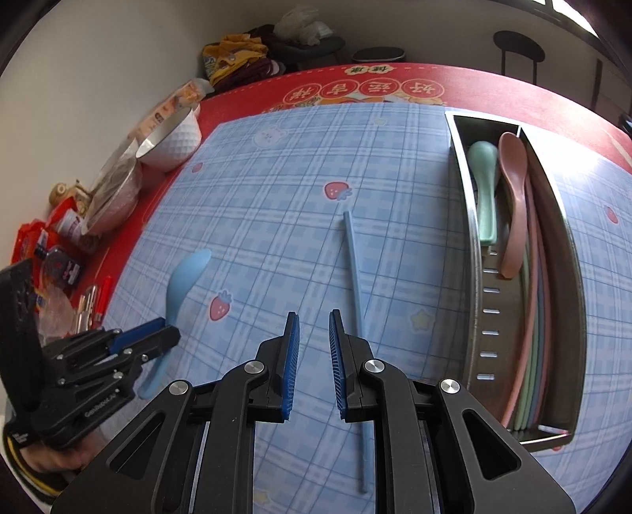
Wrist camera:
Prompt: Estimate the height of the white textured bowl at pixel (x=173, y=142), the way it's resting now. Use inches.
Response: It's 2.8in tall.

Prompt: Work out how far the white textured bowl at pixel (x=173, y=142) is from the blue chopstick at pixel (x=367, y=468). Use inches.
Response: Roughly 19.8in in a straight line.

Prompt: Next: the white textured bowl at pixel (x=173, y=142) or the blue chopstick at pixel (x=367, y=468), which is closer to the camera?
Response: Going with the blue chopstick.

